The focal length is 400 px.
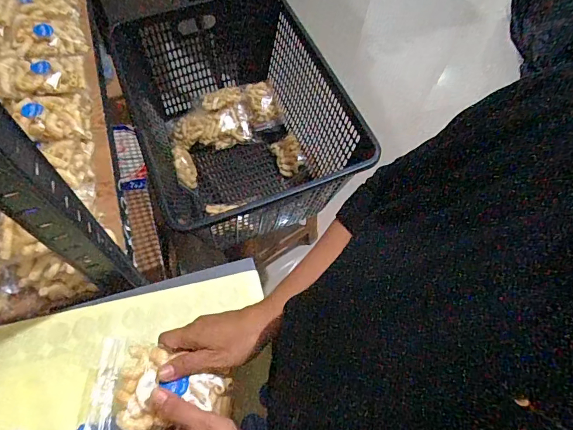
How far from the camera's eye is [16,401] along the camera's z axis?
0.456 m

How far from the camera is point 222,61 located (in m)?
1.022

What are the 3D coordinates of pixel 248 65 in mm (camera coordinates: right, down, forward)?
(-103, -397, 1039)

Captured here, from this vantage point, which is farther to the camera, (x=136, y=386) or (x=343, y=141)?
(x=343, y=141)

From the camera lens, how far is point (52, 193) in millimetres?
337

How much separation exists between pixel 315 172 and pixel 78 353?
0.669 metres

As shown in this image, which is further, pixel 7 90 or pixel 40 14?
pixel 40 14

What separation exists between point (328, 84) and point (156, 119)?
0.504 metres

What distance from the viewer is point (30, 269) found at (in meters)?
0.505

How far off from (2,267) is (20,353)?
10.4 cm

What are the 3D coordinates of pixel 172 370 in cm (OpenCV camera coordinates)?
(-11.3, 15.3, 40.4)

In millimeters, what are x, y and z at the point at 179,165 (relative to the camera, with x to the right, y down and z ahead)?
(-261, -121, 960)

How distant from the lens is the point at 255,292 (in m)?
0.540

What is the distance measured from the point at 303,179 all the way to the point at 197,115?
31.7cm

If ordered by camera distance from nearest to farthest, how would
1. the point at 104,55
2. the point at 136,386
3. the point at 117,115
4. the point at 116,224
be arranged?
the point at 136,386 → the point at 116,224 → the point at 104,55 → the point at 117,115

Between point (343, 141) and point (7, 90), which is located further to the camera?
point (343, 141)

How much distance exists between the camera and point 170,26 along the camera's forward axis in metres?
0.913

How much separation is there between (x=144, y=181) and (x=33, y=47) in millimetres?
428

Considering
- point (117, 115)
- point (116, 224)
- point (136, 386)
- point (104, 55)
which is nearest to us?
point (136, 386)

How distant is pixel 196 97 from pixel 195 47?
0.140m

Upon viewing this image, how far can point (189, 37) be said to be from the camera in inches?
37.51

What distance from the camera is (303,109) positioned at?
3.207 ft

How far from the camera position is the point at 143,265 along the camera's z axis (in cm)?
90.0
